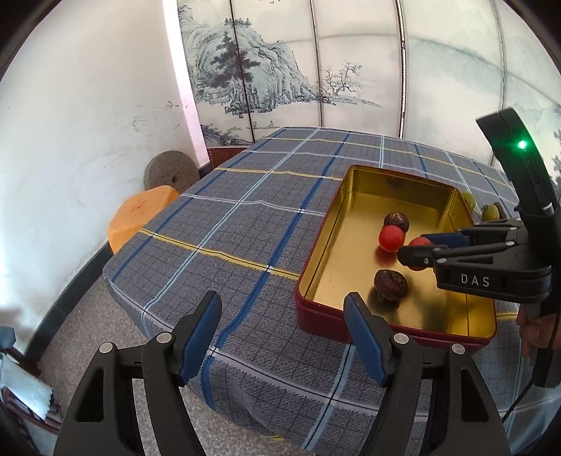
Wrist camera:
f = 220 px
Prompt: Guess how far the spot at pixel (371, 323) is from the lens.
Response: 8.0 centimeters.

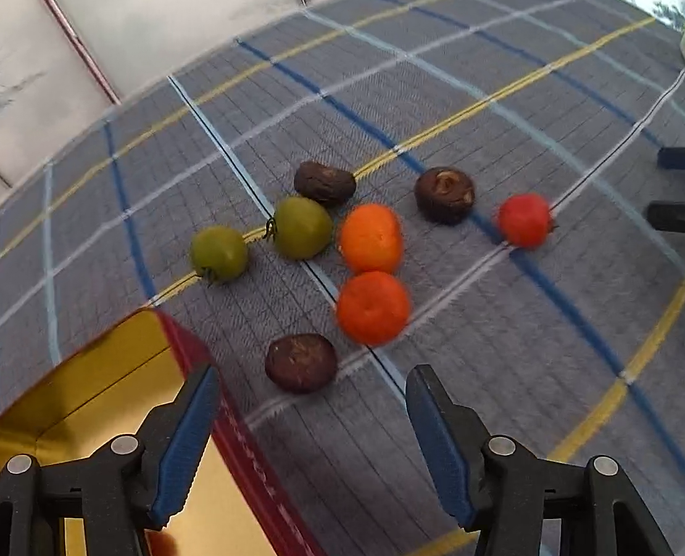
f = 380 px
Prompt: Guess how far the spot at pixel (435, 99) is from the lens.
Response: 29.4 centimeters.

